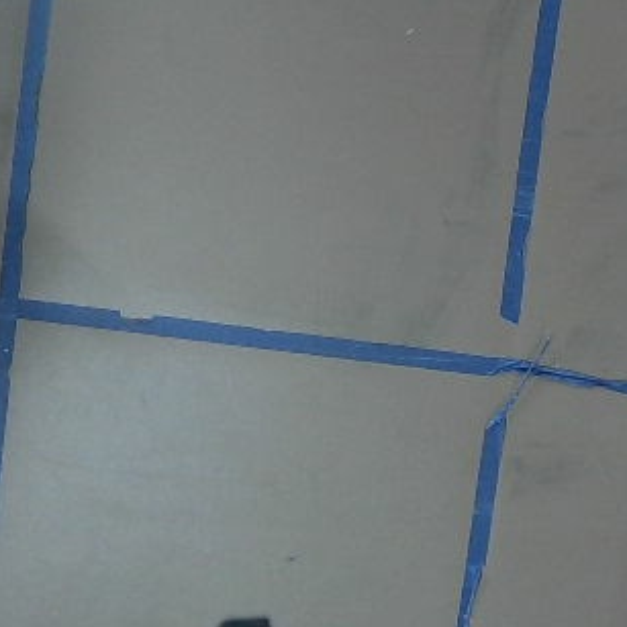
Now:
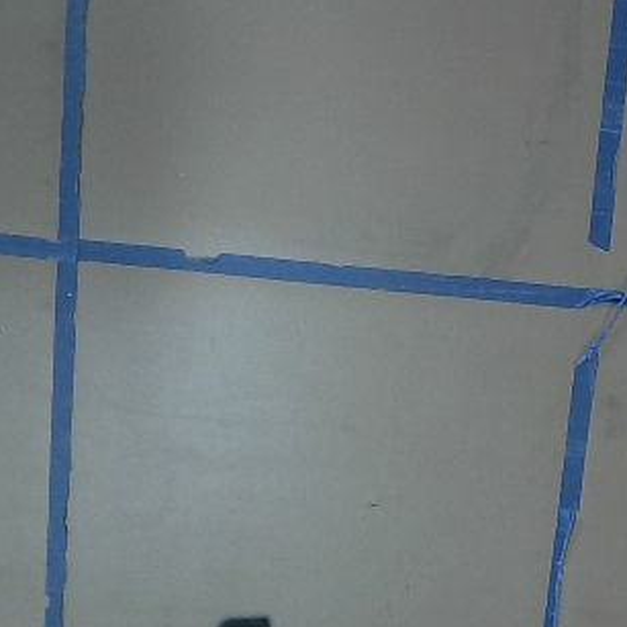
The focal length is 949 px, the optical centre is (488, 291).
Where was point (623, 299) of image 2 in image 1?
[530, 368]
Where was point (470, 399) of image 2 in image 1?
[387, 458]
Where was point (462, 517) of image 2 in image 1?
[375, 571]
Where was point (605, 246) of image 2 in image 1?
[515, 319]
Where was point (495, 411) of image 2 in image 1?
[409, 470]
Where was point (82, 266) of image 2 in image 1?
[21, 324]
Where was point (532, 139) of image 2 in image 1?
[450, 220]
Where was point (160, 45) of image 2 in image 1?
[108, 121]
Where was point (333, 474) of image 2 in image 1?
[254, 529]
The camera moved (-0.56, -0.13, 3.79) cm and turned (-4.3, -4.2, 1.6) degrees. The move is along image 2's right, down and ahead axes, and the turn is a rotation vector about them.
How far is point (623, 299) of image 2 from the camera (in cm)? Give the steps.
Match in image 1: (530, 368)
Lens distortion: small
With the camera's turn undone = (530, 368) rotated by (4.3, 4.2, -1.6) degrees = (601, 295)
Shift in x = 601 - 623 = -22 px
Pixels from centre = 601 - 488 = 113 px
Depth = (focal length * move right - pixels from centre * move ahead) / shift = (949 * (-0.56) - 113 * 3.79) / (-22) = (-531.44 - 428.27) / (-22) = -959.71 / (-22) = 43.6 cm
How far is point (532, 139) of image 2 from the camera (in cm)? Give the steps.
Match in image 1: (450, 220)
Lens distortion: small
With the camera's turn undone = (450, 220) rotated by (4.3, 4.2, -1.6) degrees = (517, 148)
Shift in x = 517 - 532 = -15 px
Pixels from centre = 517 - 488 = 29 px
Depth = (focal length * move right - pixels from centre * move ahead) / shift = (949 * (-0.56) - 29 * 3.79) / (-15) = (-531.44 - 109.91) / (-15) = -641.35 / (-15) = 42.8 cm
